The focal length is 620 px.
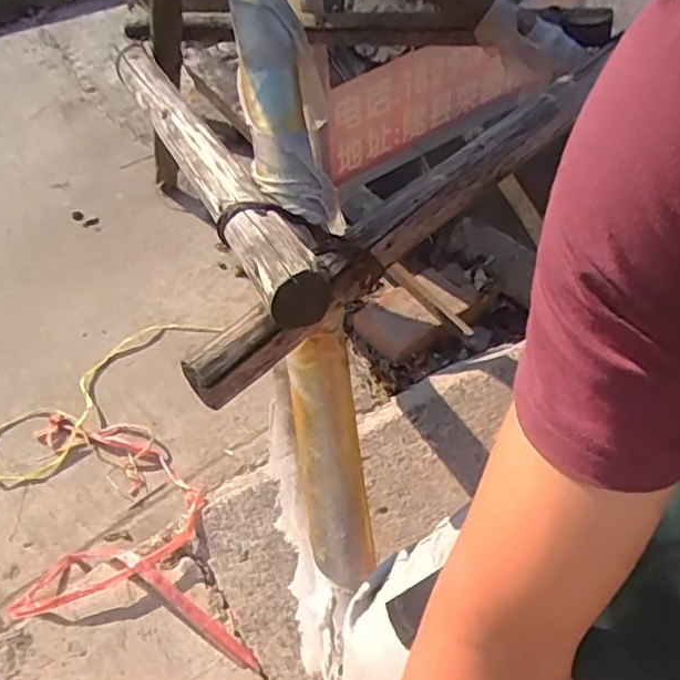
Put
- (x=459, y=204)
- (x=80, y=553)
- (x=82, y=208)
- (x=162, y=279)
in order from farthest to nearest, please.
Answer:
(x=82, y=208) → (x=162, y=279) → (x=80, y=553) → (x=459, y=204)

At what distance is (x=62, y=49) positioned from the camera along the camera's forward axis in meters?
1.74

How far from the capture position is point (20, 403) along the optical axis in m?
0.97

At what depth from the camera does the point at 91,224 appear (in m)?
1.24

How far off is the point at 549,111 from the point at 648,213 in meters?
0.49

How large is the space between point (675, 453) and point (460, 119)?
111.1 centimetres

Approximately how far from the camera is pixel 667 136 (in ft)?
0.69

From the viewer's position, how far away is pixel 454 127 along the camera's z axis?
4.111ft

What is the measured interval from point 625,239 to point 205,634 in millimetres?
627

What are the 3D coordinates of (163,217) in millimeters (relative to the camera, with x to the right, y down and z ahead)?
(-353, -244, 1255)

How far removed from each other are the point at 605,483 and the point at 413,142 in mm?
1050

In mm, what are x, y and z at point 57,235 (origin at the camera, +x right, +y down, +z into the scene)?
(-544, -201, 1204)

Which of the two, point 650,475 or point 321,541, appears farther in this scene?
point 321,541

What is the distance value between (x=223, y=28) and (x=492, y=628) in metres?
1.02

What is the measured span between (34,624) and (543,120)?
2.539 ft

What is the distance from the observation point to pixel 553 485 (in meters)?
0.28

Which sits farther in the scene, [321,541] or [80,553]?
[80,553]

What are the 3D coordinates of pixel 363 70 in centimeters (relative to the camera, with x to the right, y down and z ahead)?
(3.8, -43.4, 101.8)

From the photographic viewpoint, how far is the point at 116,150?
4.517ft

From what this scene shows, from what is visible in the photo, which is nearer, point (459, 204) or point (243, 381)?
point (243, 381)

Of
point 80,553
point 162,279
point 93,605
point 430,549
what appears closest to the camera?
point 430,549

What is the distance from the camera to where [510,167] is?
0.63 m

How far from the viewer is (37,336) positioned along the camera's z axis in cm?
103.3
